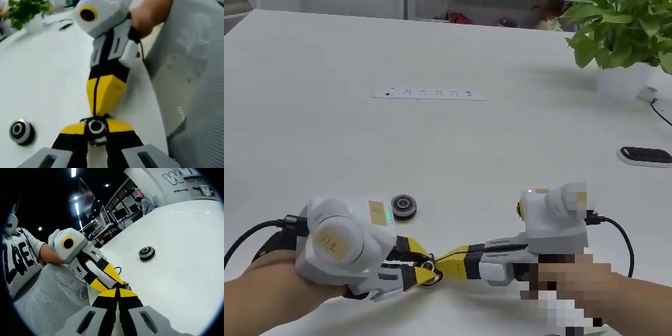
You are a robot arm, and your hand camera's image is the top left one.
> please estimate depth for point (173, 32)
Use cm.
17.9 cm.
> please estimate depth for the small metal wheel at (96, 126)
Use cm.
11.9 cm.
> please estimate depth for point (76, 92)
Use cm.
18.6 cm.
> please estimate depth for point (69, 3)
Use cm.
140.8 cm.
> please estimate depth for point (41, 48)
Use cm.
33.0 cm.
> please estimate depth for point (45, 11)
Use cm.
51.1 cm.
